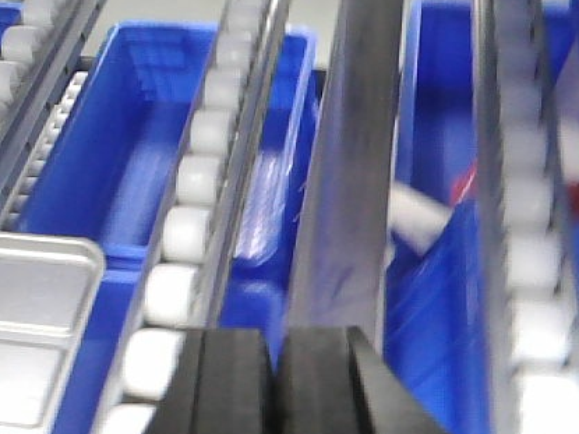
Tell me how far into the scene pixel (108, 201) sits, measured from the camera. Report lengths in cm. 93.5 cm
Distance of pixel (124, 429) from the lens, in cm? 29.3 cm
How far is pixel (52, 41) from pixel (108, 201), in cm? 47.9 cm
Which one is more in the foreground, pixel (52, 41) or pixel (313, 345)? Pixel (313, 345)
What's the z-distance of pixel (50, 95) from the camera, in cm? 46.4 cm
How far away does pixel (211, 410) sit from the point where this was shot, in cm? 9.2 cm
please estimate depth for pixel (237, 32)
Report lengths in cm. 46.5 cm
